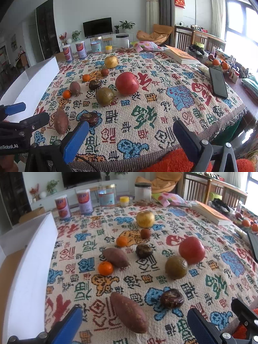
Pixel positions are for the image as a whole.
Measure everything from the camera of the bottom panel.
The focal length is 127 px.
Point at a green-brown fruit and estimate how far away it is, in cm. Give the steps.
Pixel: (176, 268)
Edges: (174, 279), (177, 255)
Size in the image = sqrt((177 - 174)**2 + (279 - 255)**2) = 24 px
Actual size ~ 5.0 cm
Distance = focal length * actual size / size in the image = 127 * 5.0 / 24 = 26.5 cm
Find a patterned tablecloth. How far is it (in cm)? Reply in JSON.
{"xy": [176, 333], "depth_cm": 18.9}
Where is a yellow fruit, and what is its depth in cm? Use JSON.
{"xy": [145, 219], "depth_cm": 38.7}
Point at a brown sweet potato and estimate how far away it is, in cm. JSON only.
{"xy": [128, 314], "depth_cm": 18.0}
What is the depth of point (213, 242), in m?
0.373
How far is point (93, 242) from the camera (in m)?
0.370
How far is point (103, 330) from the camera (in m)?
0.195
